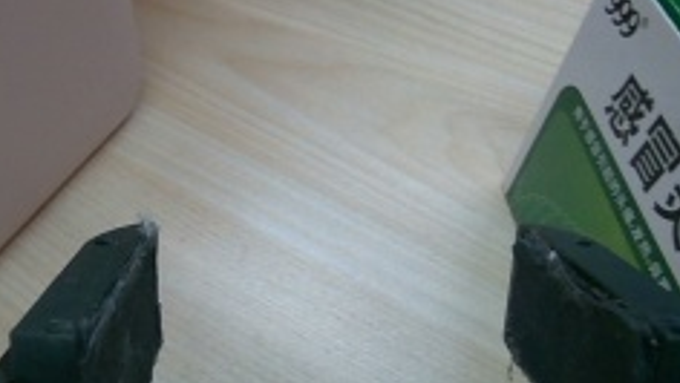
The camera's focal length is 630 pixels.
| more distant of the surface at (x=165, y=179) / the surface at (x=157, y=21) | the surface at (x=157, y=21) |
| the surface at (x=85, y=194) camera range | 17.0 cm |
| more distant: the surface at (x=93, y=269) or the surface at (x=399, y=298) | the surface at (x=399, y=298) |
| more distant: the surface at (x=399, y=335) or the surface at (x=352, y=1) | the surface at (x=352, y=1) |
